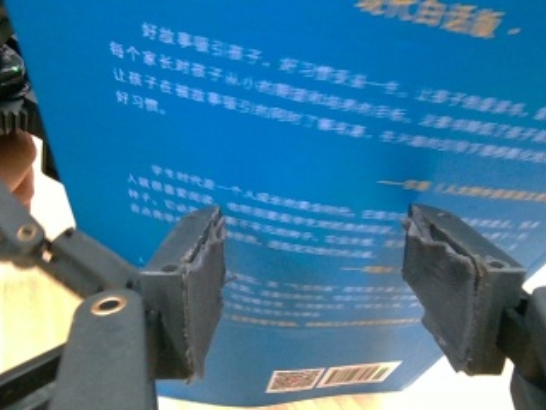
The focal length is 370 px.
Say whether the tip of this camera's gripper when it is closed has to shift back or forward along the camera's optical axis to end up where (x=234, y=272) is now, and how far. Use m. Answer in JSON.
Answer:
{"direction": "forward", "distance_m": 0.026}

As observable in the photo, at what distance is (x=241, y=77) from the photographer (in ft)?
0.312

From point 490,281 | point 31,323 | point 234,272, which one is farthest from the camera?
point 31,323

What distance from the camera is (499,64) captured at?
89 millimetres

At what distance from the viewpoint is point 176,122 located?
4.11 inches

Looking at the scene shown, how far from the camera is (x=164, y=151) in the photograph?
4.35 inches

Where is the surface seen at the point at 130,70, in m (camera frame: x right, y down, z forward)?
(-0.037, -0.035, 0.098)

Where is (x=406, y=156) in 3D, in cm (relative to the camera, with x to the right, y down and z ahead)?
(3.9, -1.4, 10.6)

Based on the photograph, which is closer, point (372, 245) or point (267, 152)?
point (267, 152)

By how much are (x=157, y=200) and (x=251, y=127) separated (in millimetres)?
42

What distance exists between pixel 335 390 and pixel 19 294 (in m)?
0.202

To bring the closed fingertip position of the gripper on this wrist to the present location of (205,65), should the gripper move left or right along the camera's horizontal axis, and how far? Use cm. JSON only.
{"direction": "left", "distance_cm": 2.9}

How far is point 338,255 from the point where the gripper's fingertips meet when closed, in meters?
0.024

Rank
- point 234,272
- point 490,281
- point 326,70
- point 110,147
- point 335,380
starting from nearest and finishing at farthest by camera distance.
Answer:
point 490,281, point 326,70, point 110,147, point 234,272, point 335,380

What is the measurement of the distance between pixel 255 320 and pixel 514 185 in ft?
0.351

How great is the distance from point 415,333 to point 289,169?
112 millimetres

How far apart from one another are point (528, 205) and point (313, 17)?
3.59 inches

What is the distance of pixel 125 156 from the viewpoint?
11.4 centimetres

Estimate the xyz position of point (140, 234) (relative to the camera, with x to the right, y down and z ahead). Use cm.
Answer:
(-4.7, 1.1, 13.5)

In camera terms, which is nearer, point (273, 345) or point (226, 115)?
point (226, 115)

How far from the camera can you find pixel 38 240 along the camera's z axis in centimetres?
12.4

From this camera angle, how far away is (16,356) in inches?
8.18

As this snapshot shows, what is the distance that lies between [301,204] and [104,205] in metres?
0.068

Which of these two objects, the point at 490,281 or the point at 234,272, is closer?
the point at 490,281

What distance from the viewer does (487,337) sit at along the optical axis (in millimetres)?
70

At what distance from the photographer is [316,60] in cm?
9.1

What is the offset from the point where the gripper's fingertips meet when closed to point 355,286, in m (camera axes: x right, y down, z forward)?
(0.019, 0.025, 0.029)
